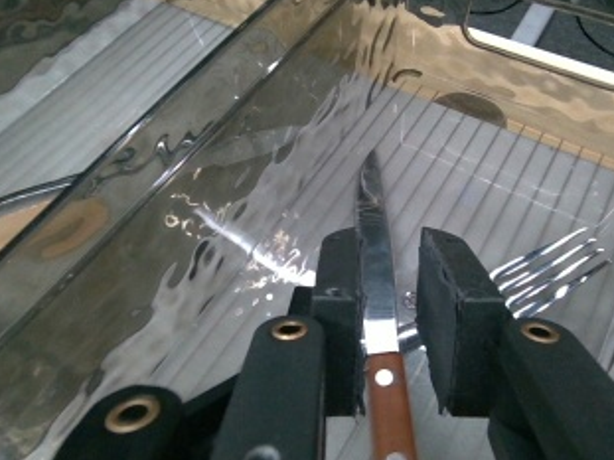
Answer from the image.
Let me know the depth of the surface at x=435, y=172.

20.9 cm

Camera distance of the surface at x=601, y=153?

20.1 cm

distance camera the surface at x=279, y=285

19.0 cm

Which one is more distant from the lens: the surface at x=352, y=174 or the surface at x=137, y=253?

The surface at x=352, y=174

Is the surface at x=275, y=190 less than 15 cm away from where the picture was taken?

No

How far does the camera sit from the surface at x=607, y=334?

16.0 cm

